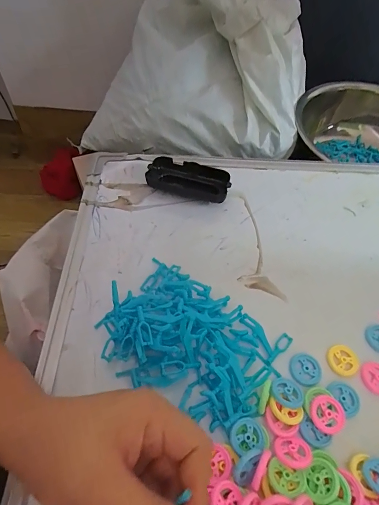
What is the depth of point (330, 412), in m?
0.27
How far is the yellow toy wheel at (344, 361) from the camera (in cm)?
30.6
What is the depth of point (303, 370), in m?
0.30
